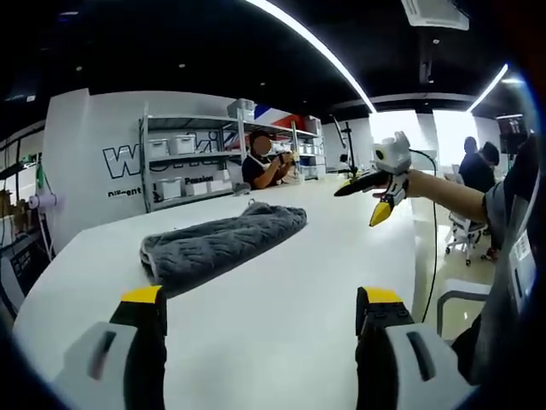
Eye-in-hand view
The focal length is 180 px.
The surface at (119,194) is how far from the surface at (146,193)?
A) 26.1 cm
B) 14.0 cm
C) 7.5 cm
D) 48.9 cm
D
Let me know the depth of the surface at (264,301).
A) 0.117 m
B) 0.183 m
B
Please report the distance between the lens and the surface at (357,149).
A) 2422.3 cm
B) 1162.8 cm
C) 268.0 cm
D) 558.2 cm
D
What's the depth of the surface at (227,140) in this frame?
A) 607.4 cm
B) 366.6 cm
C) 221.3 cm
B
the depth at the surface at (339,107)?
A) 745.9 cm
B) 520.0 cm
B
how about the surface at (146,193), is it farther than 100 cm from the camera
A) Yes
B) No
A
